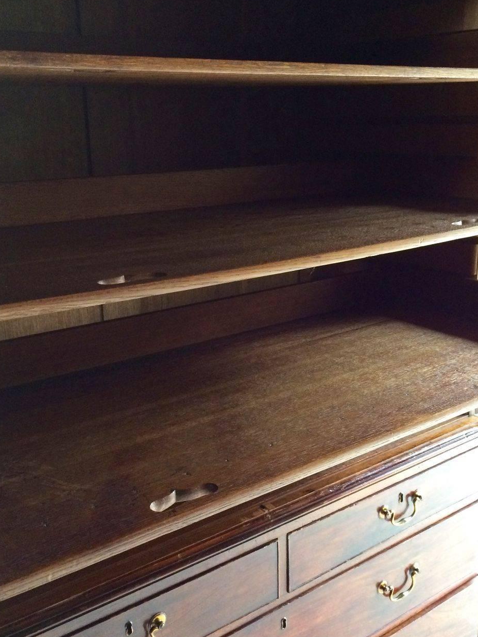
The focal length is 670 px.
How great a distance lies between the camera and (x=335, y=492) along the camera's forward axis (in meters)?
1.21

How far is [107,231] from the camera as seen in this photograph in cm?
121

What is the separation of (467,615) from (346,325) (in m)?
0.73

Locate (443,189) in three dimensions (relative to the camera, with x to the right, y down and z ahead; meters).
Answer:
(0.47, -0.30, 1.55)

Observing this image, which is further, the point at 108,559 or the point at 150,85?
the point at 150,85

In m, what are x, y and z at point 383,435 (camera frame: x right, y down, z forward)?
(0.23, 0.19, 1.06)

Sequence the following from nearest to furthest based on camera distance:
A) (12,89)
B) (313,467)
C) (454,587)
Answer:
1. (313,467)
2. (12,89)
3. (454,587)

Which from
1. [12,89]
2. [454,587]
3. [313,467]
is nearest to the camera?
[313,467]

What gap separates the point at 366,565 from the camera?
4.26 ft

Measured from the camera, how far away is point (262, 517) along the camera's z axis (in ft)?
3.69

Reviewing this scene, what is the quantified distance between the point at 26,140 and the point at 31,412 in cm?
50

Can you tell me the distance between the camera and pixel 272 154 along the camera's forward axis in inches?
62.2

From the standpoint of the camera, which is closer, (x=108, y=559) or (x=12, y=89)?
(x=108, y=559)

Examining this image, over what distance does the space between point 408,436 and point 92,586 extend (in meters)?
0.68

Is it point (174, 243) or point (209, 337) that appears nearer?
point (174, 243)

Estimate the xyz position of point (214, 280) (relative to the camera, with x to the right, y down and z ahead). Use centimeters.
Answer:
(-3, -5, 93)

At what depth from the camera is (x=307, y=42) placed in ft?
5.11

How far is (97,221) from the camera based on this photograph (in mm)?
1294

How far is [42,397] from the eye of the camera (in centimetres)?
125

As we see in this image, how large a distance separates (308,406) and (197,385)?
0.23m

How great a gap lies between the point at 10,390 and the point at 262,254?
0.57 m

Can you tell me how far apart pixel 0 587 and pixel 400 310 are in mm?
1173

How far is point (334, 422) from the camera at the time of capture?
3.65 feet
